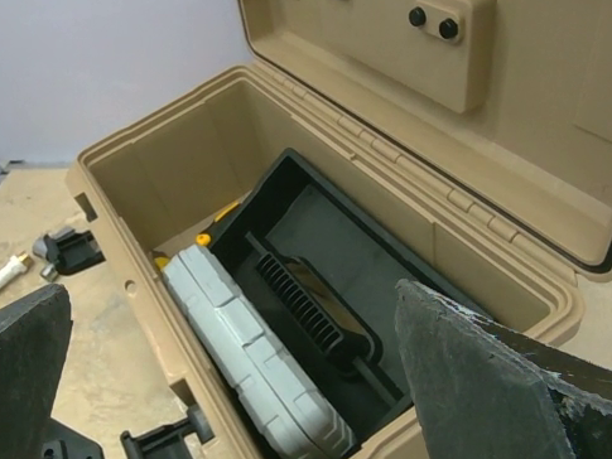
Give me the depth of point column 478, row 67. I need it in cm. About 37.9 cm
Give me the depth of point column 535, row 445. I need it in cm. About 8.5 cm
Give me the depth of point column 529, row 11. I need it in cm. About 33.8 cm
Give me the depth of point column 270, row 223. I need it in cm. About 60.0 cm
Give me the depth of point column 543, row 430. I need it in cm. About 8.3 cm
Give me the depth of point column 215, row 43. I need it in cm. About 66.9 cm
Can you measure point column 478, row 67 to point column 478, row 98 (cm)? About 2.6 cm
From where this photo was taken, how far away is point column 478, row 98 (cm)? About 39.9 cm
